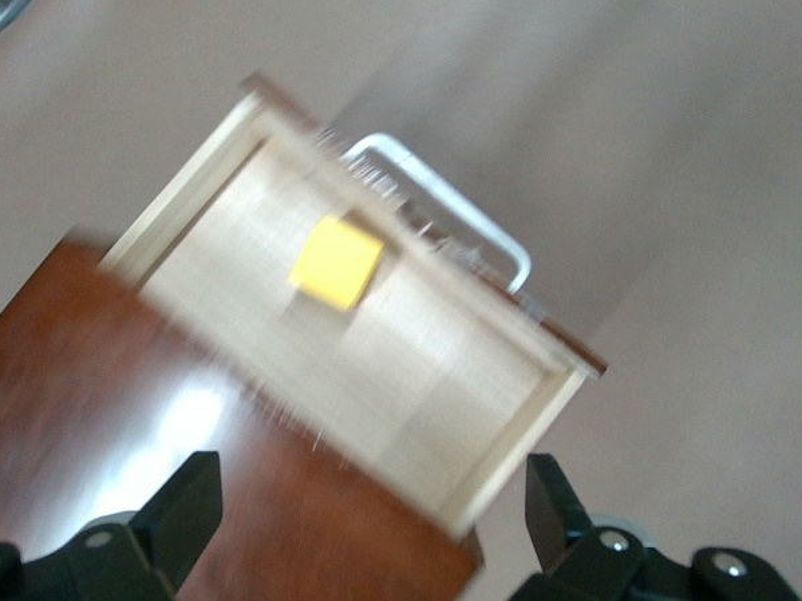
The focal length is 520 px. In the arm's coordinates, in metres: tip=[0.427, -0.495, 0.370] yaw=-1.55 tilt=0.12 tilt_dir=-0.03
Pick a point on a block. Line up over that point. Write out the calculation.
Block: pixel (338, 264)
Spot straight below the gripper: (393, 371)
Error right in the picture: about -0.041 m
Error up in the picture: about 0.090 m
Picture right, in the arm's axes = (cos(yaw), sin(yaw)) = (cos(-1.55), sin(-1.55)) = (0.021, -1.000)
Picture up, in the arm's axes = (-sin(yaw), cos(yaw)) = (1.000, 0.021)
Move = error right * picture right + error up * picture up = -0.041 * (0.021, -1.000) + 0.090 * (1.000, 0.021) = (0.089, 0.043) m
New position = tip + move = (0.427, -0.495) + (0.089, 0.043) = (0.516, -0.452) m
Distance to move = sqrt(0.089^2 + 0.043^2) = 0.099 m
Lined up to begin with (within 0.02 m)? 0.099 >= 0.02, so no
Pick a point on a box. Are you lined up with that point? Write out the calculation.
Box: pixel (134, 426)
Spot straight below the gripper: (393, 371)
Error right in the picture: about -0.161 m
Error up in the picture: about -0.017 m
Picture right, in the arm's axes = (cos(yaw), sin(yaw)) = (cos(-1.55), sin(-1.55)) = (0.021, -1.000)
Picture up, in the arm's axes = (-sin(yaw), cos(yaw)) = (1.000, 0.021)
Move = error right * picture right + error up * picture up = -0.161 * (0.021, -1.000) + (-0.017) * (1.000, 0.021) = (-0.020, 0.161) m
New position = tip + move = (0.427, -0.495) + (-0.020, 0.161) = (0.407, -0.334) m
Distance to move = sqrt((-0.020)^2 + 0.161^2) = 0.162 m
Lined up (within 0.02 m)? 0.162 >= 0.02, so no
